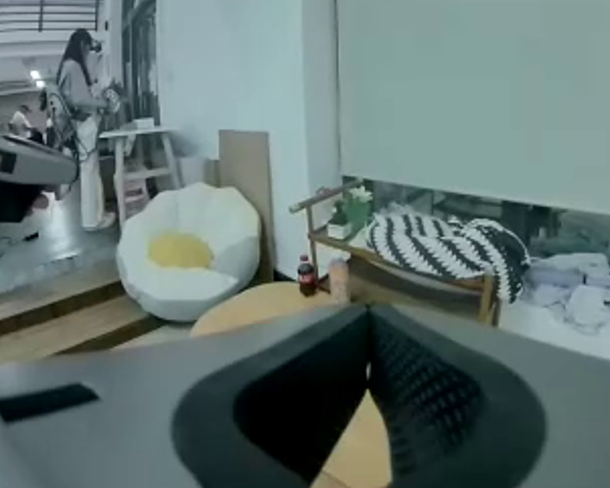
viewer distance to pixel column 146, row 136: 2.28 meters
closer: pixel column 497, row 73 or pixel column 325, row 92: Pixel column 497, row 73
camera proximity pixel column 161, row 67 vs pixel column 327, row 3: Pixel column 327, row 3
pixel column 436, row 69 observed depth: 1.02 meters
dist pixel column 161, row 67 to pixel column 327, row 3: 2.44 meters
lens-to-pixel column 201, row 148 distance: 2.51 meters
